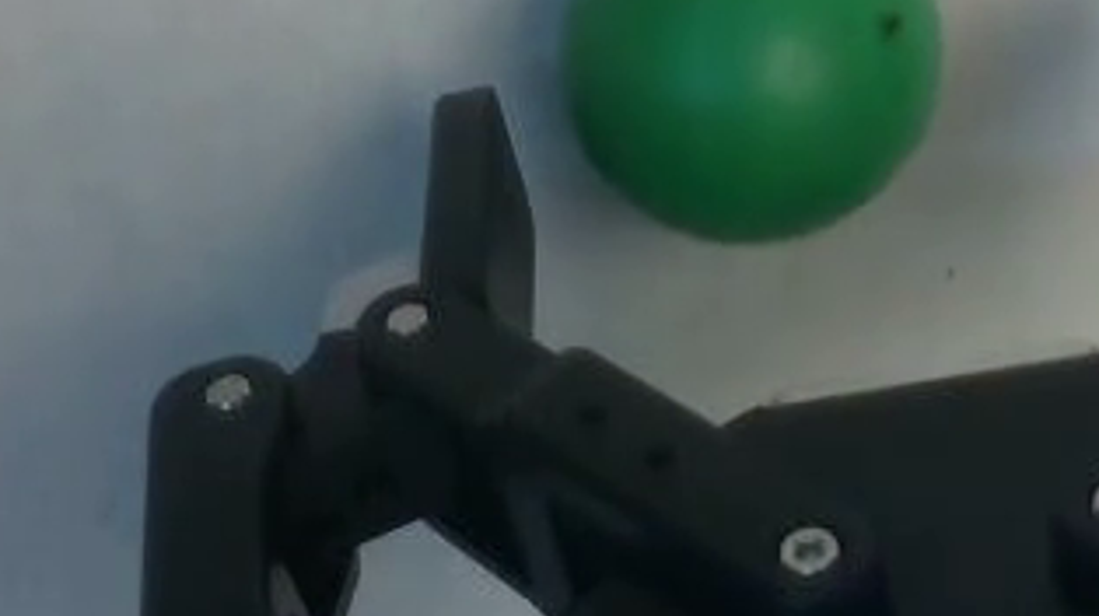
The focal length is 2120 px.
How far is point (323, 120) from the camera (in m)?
0.264
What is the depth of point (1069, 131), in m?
0.284
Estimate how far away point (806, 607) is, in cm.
13.2
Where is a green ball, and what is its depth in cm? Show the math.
Location: (757, 19)
Opposite edges: (565, 52), (936, 52)
Apparent span = 936 − 565 = 371 px
True span ≈ 4.2 cm
Depth = focal length × true span / apparent span = 2120 × 4.2 / 371 = 24.0 cm
